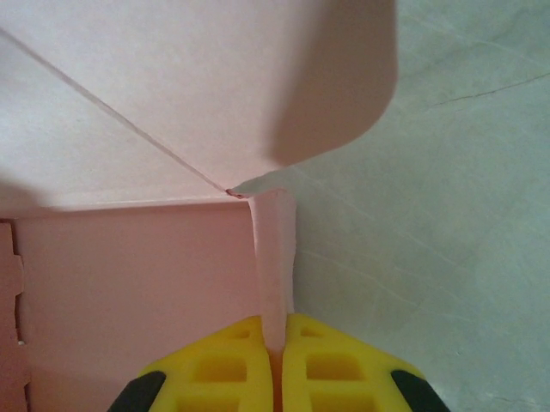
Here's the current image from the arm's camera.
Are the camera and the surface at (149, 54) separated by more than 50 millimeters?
yes
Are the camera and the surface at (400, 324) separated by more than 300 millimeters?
no
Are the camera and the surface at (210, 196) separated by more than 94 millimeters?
yes
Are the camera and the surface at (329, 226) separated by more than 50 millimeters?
yes
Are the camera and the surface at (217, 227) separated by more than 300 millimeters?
no
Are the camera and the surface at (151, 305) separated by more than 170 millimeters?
no
